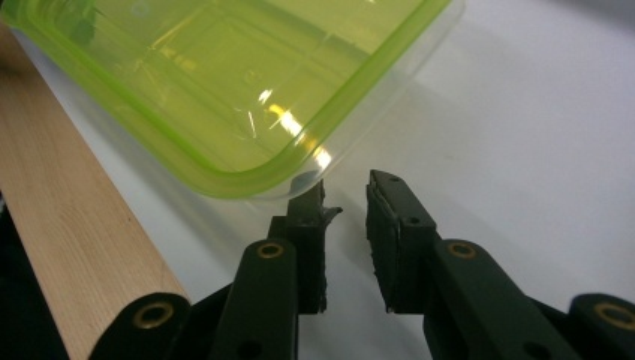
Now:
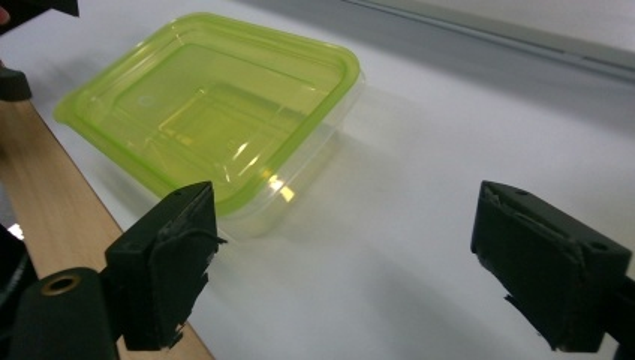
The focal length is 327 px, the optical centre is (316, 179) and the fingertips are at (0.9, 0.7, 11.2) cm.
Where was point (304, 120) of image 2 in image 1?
[366, 62]
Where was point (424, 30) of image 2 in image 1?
out of view
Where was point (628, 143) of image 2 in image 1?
out of view
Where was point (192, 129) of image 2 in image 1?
[197, 50]
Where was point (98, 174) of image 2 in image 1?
[77, 100]
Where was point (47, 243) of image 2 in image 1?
[22, 183]
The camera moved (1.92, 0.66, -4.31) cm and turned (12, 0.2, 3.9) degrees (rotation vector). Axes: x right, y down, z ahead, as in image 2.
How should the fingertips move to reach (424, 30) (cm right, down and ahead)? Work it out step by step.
Match in image 1: out of view, so can't triangulate
Depth ≈ 24.1 cm
Right of the camera = (x − centre x) × depth / focal length = (424 − 316) × 24.1 / 327 = 8.0 cm
Down from the camera = (y − centre y) × depth / focal length = (30 − 179) × 24.1 / 327 = -11.0 cm
From the fingertips = (right, down, depth) − fingertips = (8.0, -11.0, 24.1) − (0.9, 0.7, 11.2) = (7.1, -11.7, 12.9) cm
Between the fingers? no
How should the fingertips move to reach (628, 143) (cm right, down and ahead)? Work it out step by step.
Match in image 1: out of view, so can't triangulate
Depth ≈ 16.0 cm
Right of the camera = (x − centre x) × depth / focal length = (628 − 316) × 16.0 / 327 = 15.3 cm
Down from the camera = (y − centre y) × depth / focal length = (143 − 179) × 16.0 / 327 = -1.8 cm
From the fingertips = (right, down, depth) − fingertips = (15.3, -1.8, 16.0) − (0.9, 0.7, 11.2) = (14.4, -2.5, 4.8) cm
Between the fingers? no
